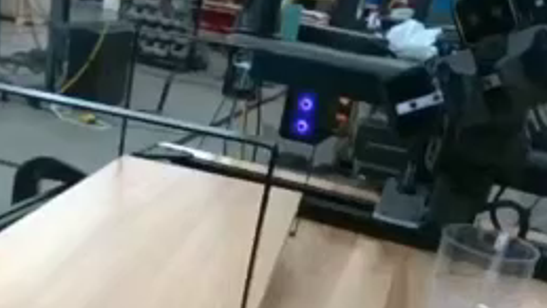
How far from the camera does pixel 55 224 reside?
50.3 cm

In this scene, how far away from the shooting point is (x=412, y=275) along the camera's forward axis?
72.4cm

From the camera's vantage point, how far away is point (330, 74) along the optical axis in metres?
0.622

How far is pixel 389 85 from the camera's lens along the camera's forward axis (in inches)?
24.16

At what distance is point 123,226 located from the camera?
523 mm

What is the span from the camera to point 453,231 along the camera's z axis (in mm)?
626

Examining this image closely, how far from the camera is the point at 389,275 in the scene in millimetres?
715

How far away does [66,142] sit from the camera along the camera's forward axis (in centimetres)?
330.9

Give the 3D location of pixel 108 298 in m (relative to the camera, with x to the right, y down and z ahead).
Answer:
(-0.105, 0.092, 0.420)

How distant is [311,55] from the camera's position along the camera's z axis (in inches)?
24.75
